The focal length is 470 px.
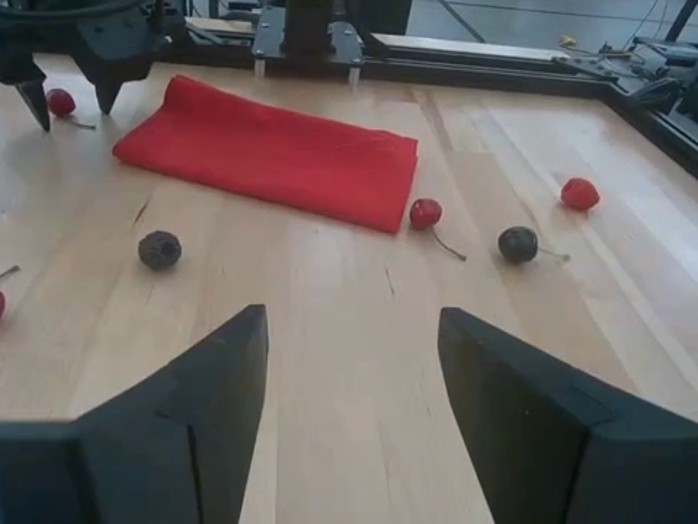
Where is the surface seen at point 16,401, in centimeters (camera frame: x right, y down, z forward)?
(-15.2, 6.4, 20.3)

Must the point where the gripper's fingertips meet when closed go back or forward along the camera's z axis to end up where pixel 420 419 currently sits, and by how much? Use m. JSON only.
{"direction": "forward", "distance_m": 0.121}

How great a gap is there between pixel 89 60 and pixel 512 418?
343 millimetres

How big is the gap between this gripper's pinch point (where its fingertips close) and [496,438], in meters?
0.037

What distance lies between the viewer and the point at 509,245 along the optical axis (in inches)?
12.78

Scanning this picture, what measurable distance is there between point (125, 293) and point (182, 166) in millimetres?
130

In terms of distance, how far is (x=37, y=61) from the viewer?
496mm

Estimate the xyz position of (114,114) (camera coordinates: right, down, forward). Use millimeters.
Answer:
(-220, -138, 425)

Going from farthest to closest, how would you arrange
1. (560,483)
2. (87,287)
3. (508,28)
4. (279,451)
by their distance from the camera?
(508,28)
(87,287)
(279,451)
(560,483)

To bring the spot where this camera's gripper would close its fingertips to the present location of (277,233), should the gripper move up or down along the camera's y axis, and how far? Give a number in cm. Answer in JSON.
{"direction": "up", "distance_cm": 3.8}

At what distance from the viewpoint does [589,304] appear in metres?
0.312

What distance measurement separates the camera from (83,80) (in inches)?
18.56

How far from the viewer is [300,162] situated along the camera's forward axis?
14.78 inches

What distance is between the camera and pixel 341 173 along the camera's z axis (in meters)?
0.370

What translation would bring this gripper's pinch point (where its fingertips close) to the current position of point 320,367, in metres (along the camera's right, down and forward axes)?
(-0.016, 0.035, 0.134)

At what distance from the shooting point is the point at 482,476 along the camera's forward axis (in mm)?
89

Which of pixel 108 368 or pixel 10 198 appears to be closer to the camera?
pixel 108 368

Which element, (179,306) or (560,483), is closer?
(560,483)

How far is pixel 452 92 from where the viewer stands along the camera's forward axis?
57.7 centimetres

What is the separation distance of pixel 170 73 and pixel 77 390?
0.413m

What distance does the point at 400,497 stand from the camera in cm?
20.0

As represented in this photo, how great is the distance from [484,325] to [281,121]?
34.0cm

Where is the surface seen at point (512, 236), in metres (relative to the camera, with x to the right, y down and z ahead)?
(0.108, -0.017, 0.324)

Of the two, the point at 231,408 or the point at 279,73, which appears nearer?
the point at 231,408

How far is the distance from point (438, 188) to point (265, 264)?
17.3 centimetres

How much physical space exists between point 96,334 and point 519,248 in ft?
0.861

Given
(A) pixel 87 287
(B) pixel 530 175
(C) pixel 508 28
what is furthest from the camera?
(C) pixel 508 28
